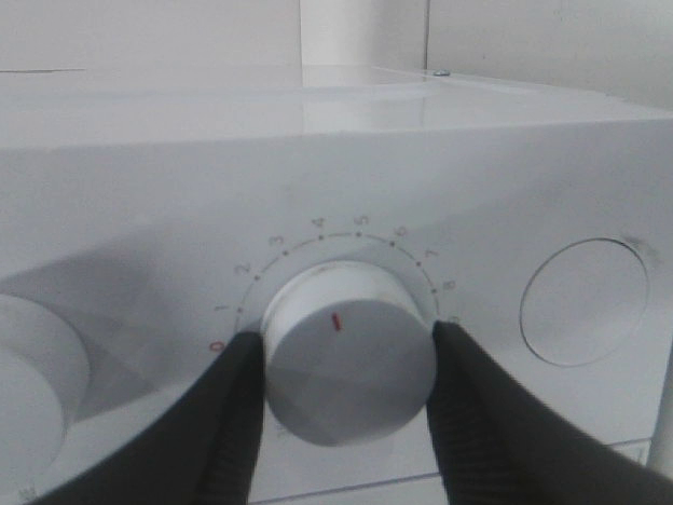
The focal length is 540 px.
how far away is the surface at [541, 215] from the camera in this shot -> 123 mm
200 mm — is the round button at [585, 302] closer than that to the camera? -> Yes
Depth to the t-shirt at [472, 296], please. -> The camera can't see the t-shirt from here.
